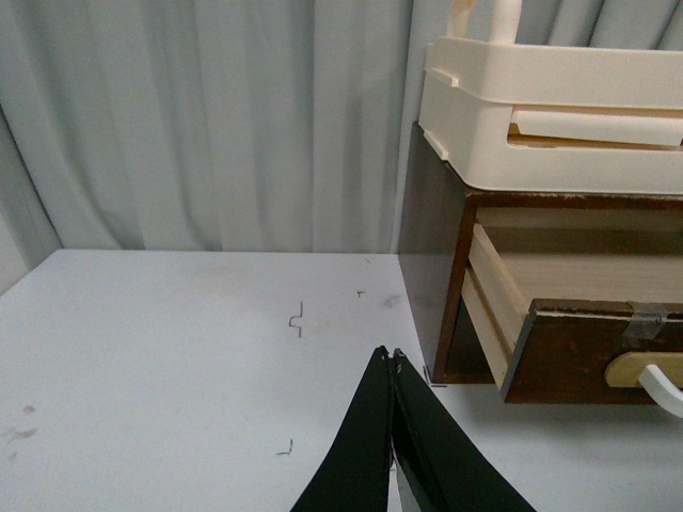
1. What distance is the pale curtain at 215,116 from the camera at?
Approximately 56.0 cm.
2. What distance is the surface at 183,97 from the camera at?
Approximately 55.6 cm.
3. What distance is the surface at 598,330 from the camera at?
Approximately 23.3 cm.
